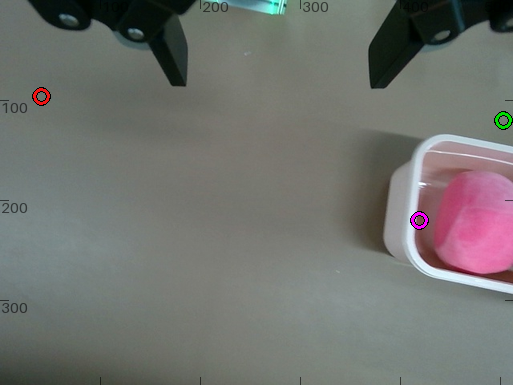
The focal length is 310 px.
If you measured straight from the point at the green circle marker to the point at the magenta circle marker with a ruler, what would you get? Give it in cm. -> 32
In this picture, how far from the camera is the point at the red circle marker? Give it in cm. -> 64
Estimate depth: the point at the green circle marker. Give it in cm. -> 68
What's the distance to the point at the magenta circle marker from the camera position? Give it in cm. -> 61
